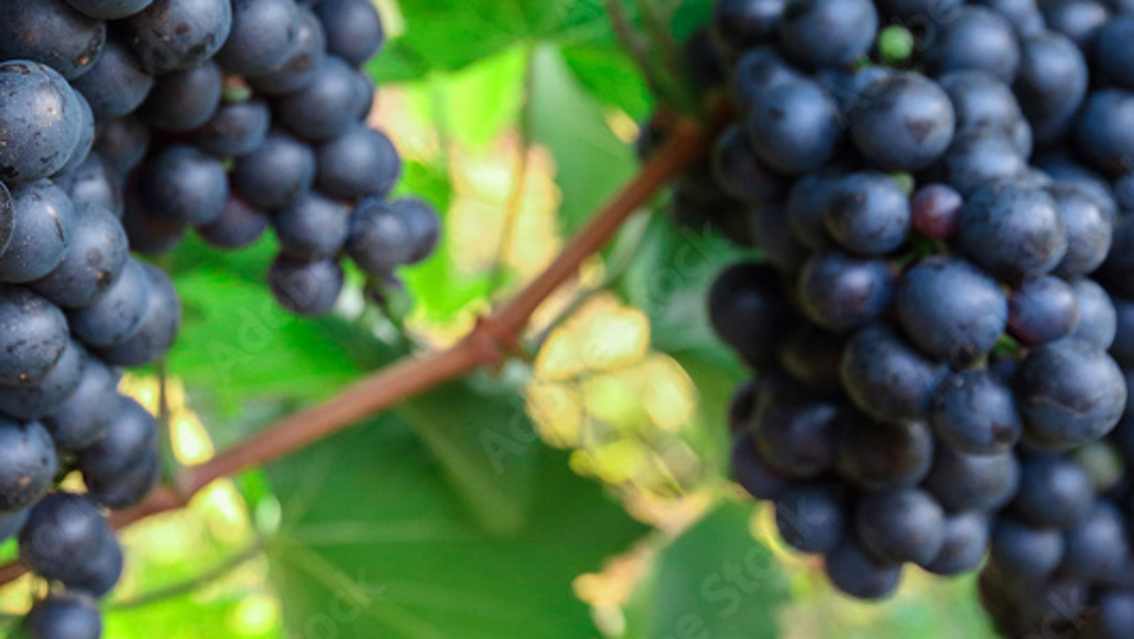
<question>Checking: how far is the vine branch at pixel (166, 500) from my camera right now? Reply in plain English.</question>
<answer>Looking through the camera, the vine branch at pixel (166, 500) is about 31.2 cm away.</answer>
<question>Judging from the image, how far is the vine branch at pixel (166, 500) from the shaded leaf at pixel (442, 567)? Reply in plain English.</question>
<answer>In the real scene, the vine branch at pixel (166, 500) and the shaded leaf at pixel (442, 567) are separated by 10.9 cm, point to point.</answer>
